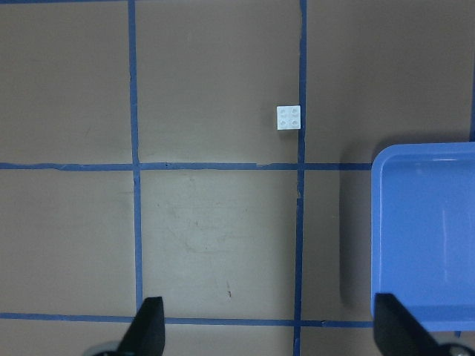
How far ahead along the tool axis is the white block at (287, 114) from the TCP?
32.4 centimetres.
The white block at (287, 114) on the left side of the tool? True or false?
False.
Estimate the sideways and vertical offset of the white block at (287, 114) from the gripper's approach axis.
Right: 5.1 centimetres, up: 11.0 centimetres.
